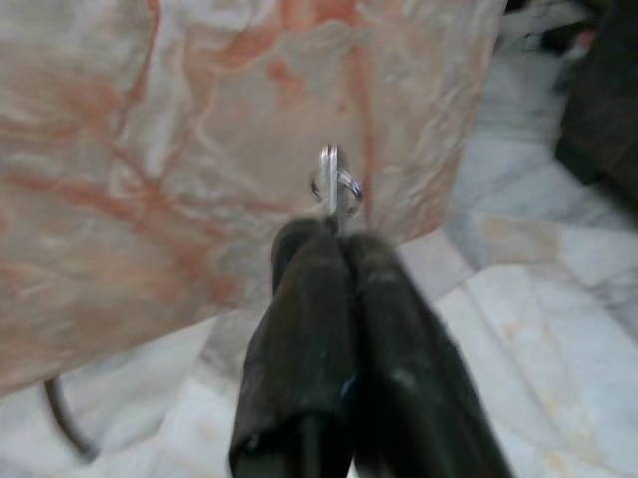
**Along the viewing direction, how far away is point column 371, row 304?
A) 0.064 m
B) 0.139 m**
A

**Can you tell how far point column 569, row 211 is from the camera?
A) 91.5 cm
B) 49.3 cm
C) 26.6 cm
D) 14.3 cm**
A

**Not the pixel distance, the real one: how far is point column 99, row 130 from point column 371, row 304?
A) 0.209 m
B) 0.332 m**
B

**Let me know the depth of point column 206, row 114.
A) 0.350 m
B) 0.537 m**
A

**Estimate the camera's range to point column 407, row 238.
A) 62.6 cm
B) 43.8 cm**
A

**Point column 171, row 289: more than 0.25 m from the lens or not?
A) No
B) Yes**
B

